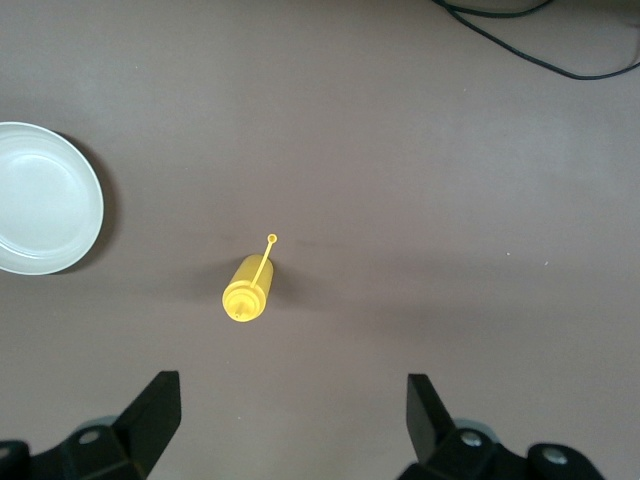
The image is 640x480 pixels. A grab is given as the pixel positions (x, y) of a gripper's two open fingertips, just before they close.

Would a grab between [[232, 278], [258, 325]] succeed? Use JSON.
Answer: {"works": true}

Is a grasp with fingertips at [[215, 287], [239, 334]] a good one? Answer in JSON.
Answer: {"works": false, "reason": "slips"}

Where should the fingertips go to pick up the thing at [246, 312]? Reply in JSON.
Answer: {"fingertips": [[214, 298], [272, 303]]}

